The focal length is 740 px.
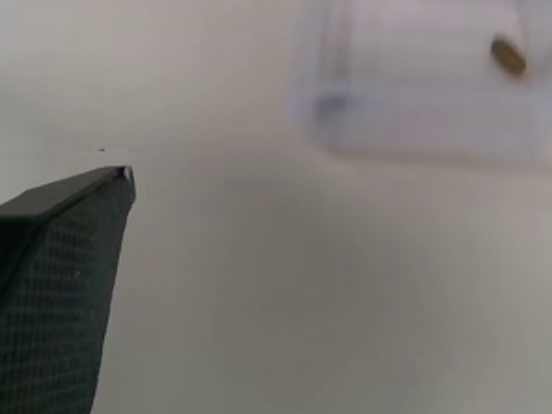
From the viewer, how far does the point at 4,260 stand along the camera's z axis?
0.235 ft

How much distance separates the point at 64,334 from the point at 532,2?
282mm

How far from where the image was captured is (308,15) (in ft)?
0.98

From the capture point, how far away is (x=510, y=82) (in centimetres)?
28.5

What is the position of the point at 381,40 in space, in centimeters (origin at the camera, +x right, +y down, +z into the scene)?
(4.3, -6.9, 29.3)

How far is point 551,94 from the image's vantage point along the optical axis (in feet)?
0.93

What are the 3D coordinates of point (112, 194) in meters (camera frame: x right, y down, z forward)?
(-0.022, -0.002, 0.099)

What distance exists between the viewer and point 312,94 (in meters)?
0.28

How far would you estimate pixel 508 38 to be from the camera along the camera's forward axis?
294mm

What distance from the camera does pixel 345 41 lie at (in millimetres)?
293

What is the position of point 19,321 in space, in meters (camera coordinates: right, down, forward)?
(-0.024, 0.010, 0.070)

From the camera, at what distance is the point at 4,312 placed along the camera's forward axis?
67 millimetres

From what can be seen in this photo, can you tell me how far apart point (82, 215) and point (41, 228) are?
1.1 cm

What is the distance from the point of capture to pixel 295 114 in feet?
0.91
